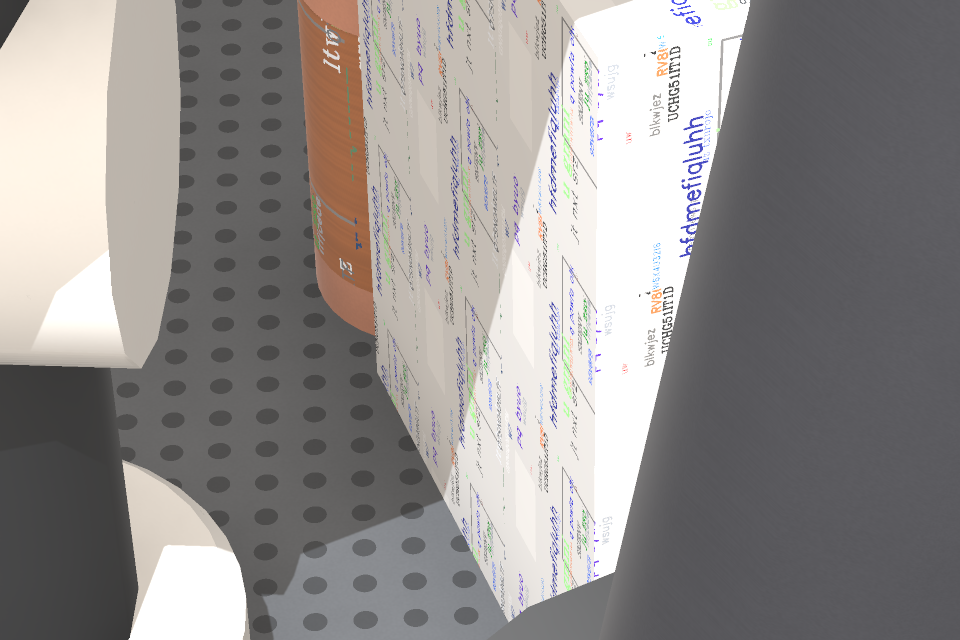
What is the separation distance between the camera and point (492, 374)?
72.2 cm

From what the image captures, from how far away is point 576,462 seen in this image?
67.5cm

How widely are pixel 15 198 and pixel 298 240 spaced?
0.286m

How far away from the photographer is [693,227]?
2.064ft

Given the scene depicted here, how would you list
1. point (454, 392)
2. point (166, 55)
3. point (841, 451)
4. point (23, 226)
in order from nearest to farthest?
point (841, 451) → point (23, 226) → point (166, 55) → point (454, 392)

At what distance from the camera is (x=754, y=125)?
15.64 inches

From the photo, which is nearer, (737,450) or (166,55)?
(737,450)

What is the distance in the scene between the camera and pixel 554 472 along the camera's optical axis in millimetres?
693

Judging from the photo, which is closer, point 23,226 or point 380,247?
point 23,226

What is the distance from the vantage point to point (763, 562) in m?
0.413

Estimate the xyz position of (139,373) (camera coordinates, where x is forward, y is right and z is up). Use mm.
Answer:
(835, -89, -14)

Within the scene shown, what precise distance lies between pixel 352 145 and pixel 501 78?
153 mm

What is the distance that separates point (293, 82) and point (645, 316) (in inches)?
12.09

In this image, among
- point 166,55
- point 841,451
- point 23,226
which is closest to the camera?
point 841,451

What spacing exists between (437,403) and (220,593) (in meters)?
0.082

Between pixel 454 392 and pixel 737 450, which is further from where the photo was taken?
pixel 454 392

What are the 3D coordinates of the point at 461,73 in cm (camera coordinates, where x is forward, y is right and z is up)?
(68.4, -0.4, 5.3)

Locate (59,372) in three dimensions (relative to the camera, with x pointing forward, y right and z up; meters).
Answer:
(0.651, -0.085, -0.011)

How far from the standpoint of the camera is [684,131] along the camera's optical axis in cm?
61.2

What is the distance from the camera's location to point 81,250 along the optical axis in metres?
0.595

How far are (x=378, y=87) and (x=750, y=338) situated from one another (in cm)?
36.1

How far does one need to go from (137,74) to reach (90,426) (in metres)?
0.087

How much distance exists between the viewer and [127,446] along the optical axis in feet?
2.673
